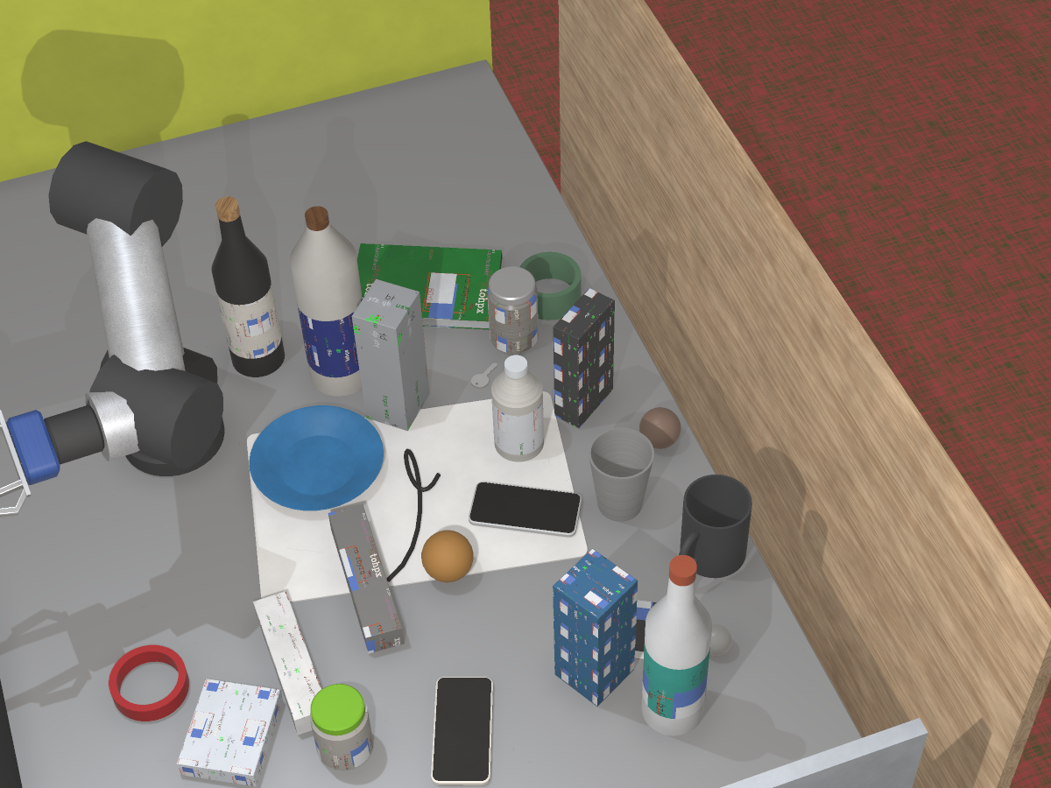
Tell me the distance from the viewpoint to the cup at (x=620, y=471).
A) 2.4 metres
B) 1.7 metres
A)

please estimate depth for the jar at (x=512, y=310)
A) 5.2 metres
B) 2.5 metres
B)

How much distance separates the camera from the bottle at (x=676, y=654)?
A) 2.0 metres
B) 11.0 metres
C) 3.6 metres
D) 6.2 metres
A)

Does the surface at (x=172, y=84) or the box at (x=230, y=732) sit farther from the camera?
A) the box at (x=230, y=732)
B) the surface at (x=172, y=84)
B)

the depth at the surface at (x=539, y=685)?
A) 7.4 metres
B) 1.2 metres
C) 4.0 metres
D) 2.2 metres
D)

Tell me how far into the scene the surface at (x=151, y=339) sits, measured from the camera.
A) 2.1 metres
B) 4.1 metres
A)

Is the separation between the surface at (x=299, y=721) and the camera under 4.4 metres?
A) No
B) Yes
B)

